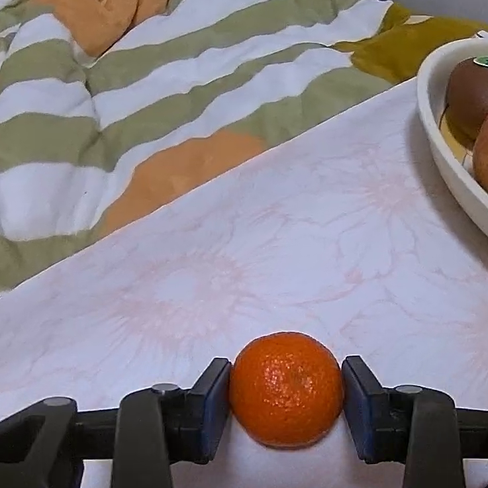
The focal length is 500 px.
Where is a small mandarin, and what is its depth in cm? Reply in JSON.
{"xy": [289, 390], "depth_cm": 13.5}
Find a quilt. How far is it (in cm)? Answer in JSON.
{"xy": [24, 95], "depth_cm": 45.5}
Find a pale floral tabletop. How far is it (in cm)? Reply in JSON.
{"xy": [222, 261], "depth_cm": 19.8}
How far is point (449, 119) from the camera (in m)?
0.245
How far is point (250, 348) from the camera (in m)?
0.146
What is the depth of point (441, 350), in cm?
18.3
